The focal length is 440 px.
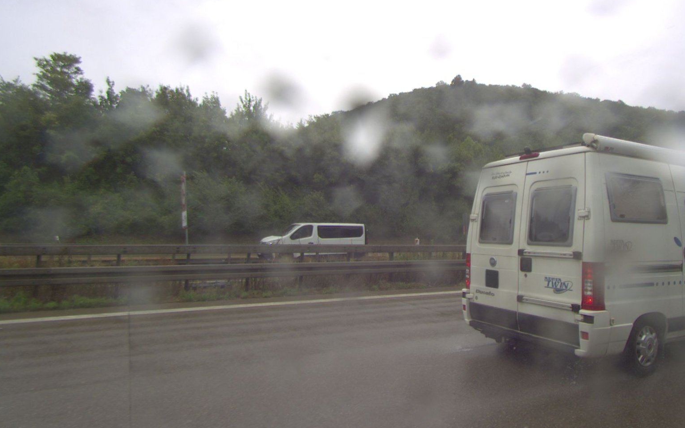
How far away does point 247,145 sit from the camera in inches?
1494

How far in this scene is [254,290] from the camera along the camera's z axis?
9886 mm

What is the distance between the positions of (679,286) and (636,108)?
6.61 feet

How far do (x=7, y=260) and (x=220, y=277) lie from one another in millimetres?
3819

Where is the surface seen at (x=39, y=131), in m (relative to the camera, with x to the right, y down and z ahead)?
(-20.56, -5.35, 31.80)

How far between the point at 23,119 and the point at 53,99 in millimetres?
3084

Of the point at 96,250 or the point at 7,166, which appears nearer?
the point at 96,250

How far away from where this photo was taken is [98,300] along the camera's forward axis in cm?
865

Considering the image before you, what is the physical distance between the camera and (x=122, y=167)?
3379cm

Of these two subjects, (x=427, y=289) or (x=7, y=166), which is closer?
(x=427, y=289)

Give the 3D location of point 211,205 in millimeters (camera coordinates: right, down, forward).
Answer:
(-9459, -582, 32708)

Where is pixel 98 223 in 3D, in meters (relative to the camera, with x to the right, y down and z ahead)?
(-16.48, 0.63, 31.14)

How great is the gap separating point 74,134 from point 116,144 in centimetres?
269

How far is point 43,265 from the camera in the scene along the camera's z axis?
860 cm

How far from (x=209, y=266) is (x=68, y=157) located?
2822 cm

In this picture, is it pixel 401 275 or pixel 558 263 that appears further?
pixel 401 275

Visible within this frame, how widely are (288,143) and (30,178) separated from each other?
18.2 m

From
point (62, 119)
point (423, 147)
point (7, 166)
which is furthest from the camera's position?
point (423, 147)

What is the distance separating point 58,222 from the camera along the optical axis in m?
29.1

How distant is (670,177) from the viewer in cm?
489

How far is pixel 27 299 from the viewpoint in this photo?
8.16m

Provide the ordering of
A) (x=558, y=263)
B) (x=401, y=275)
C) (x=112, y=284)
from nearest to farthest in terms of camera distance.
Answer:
(x=558, y=263) < (x=401, y=275) < (x=112, y=284)

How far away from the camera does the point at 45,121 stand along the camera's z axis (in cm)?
3173
